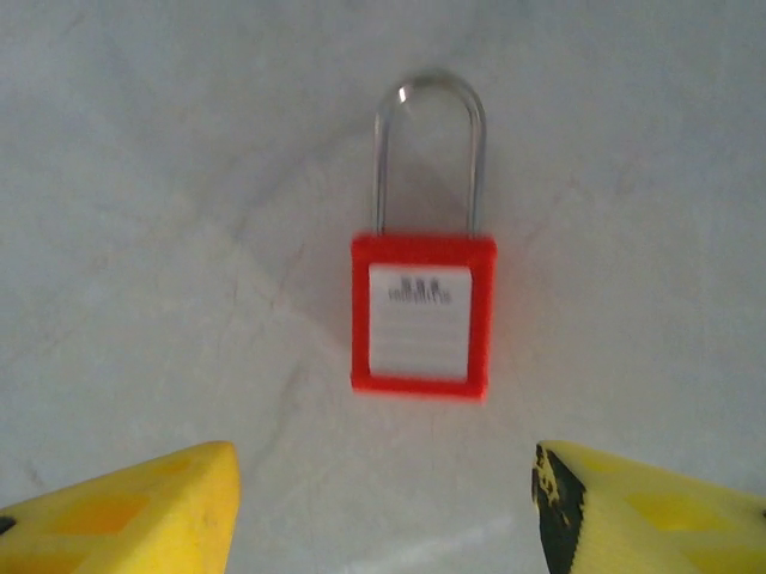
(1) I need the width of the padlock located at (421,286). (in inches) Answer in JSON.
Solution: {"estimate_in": 1.4}
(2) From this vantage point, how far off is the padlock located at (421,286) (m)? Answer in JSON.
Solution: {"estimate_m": 0.124}
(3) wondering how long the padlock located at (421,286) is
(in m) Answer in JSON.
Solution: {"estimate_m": 0.091}
